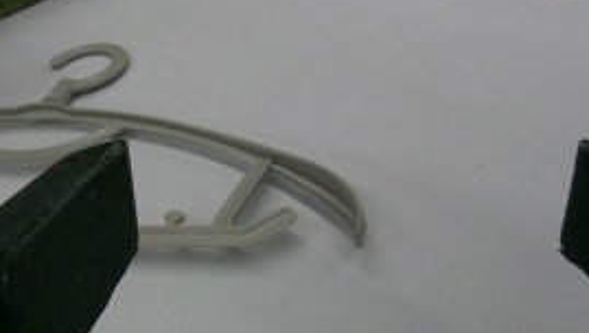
I'm wondering how far the point at (285, 141) is from the point at (169, 51). In centimetres, please. Return JSON.
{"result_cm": 14.1}
Distance of the point at (176, 193) relative to the point at (333, 36), in centimetres? Return JSON.
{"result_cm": 17.6}
How far from the camera would you say the point at (285, 141) is, in centimetres? Return JSON.
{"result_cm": 28.5}
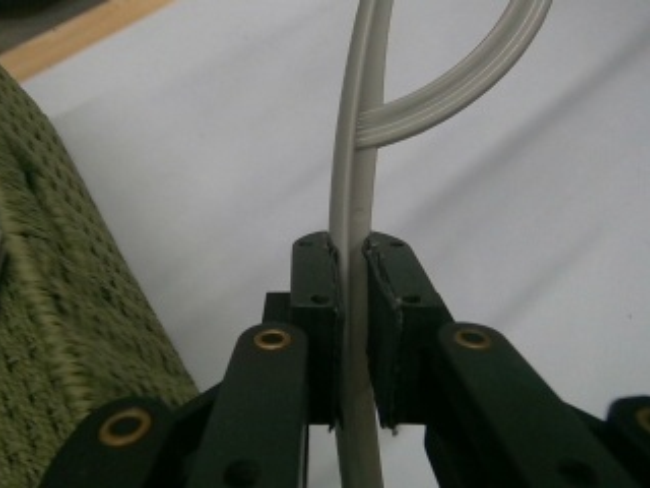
I'm wondering how far the green woven basket near (25, 222) is from the grey bar near (358, 153). In centimetres, please. Return JSON.
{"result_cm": 12.4}
Distance of the point at (358, 432) relative to the point at (480, 330), in centimetres? Return JSON.
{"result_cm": 3.7}
How far from the camera would you say the green woven basket near (25, 222) is, in centimetres? Return JSON.
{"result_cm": 15.1}
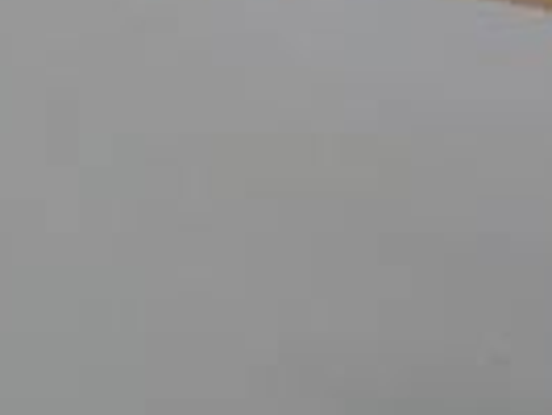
I'm wondering how far the point at (408, 383) is from the table near (284, 217). In centimetres, please. Return JSON.
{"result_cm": 8.8}
Distance of the point at (516, 168) relative to the point at (305, 412), in centimetres? Return JSON.
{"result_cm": 14.0}
How far from the camera would you say the table near (284, 217) is, in centimetres? Return JSON.
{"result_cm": 32.3}
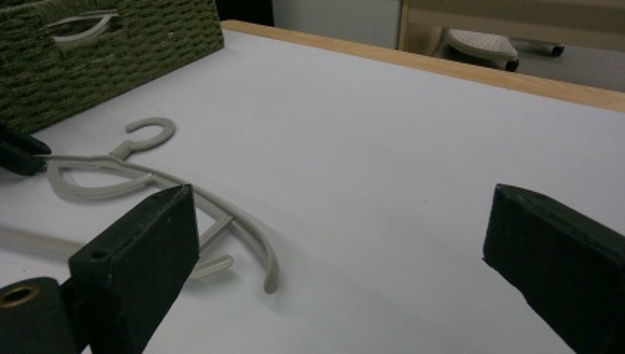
I'm wondering how far the point at (270, 170) is from the point at (238, 202). In centimetres, please. Return JSON.
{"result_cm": 4.6}
Distance of the point at (162, 84) relative to the point at (550, 68), in centimetres? Return JSON.
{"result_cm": 187.6}
How far from the camera would you say the point at (550, 68) is, in centimetres? Return JSON.
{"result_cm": 160.7}
